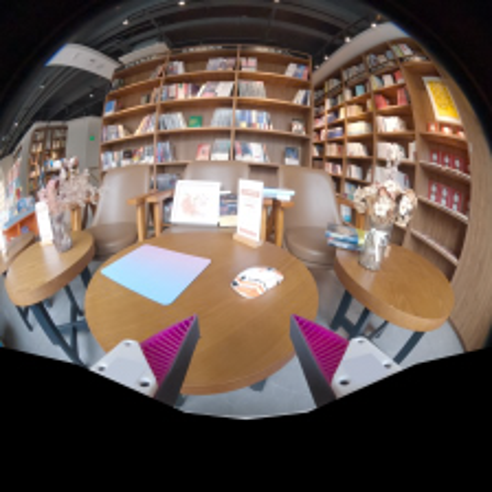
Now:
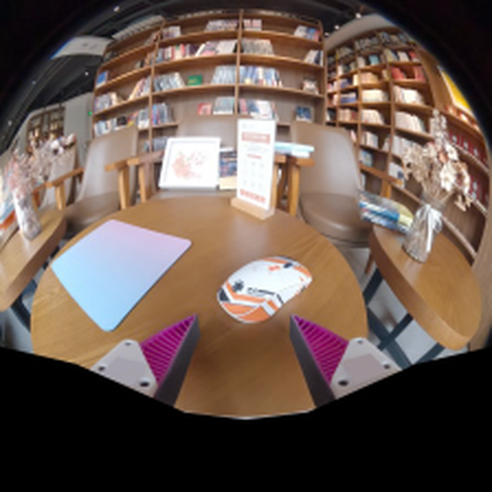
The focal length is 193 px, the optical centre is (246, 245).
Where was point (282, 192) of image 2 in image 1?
[270, 228]
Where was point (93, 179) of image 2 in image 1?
[107, 208]
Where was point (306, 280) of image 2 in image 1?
[279, 277]
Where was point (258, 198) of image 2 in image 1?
[251, 233]
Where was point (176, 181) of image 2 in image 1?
[184, 217]
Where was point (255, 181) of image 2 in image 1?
[250, 221]
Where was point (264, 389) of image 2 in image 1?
[258, 326]
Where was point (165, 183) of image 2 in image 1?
[175, 219]
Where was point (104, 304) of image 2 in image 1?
[159, 292]
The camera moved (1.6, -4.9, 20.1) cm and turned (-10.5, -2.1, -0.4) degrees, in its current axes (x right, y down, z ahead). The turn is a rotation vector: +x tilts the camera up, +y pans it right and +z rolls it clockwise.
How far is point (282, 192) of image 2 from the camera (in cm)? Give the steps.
Match in image 1: (270, 228)
Lens distortion: small
With the camera's turn undone = (270, 228) rotated by (10.5, 2.1, 0.4) degrees = (278, 191)
Shift in x = 278 − 282 = -4 px, too small to triangulate
Depth by eye ≈ 96.8 cm
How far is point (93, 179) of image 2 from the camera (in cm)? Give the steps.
Match in image 1: (107, 208)
Lens distortion: too large to triangulate
Depth by eye ≈ 86.2 cm
